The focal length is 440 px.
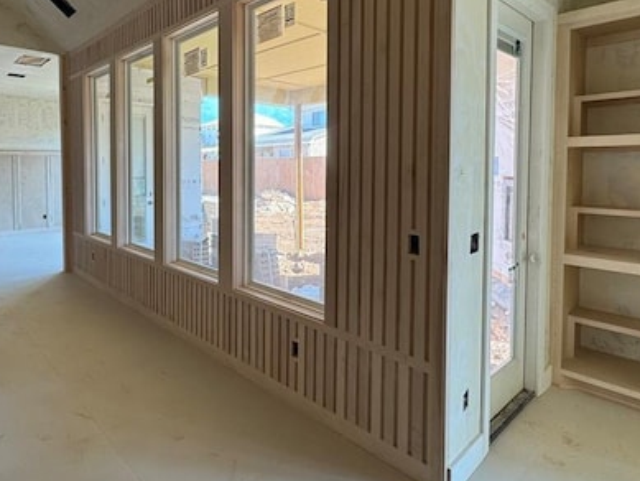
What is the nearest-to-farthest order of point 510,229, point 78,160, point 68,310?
point 510,229, point 68,310, point 78,160

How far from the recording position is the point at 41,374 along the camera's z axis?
9.51ft

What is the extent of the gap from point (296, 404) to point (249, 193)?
133 centimetres

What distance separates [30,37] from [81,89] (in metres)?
0.95

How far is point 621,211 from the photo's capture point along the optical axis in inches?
114

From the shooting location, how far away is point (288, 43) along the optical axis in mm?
2685

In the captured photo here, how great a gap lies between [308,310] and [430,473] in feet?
3.10

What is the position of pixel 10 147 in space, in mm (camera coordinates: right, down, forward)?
(-6279, -1871, 7921)

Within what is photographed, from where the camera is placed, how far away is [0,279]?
5117 millimetres

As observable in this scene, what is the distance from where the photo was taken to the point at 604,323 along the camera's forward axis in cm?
308

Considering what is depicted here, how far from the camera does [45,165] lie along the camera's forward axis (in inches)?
335

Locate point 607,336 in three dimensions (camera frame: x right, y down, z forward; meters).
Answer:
(1.94, 0.62, 3.42)

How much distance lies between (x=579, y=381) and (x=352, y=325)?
1724mm

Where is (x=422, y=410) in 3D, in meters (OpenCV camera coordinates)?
(0.43, 0.73, 2.13)

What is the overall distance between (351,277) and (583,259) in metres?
1.62

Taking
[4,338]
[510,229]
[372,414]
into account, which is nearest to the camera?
[372,414]

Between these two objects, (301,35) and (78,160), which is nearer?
(301,35)

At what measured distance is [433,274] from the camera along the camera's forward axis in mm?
1990

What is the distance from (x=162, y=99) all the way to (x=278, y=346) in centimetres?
222

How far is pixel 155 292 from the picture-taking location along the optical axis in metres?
3.88

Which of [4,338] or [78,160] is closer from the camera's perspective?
[4,338]

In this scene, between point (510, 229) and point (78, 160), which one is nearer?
point (510, 229)

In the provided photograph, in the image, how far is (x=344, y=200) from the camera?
2.27 meters
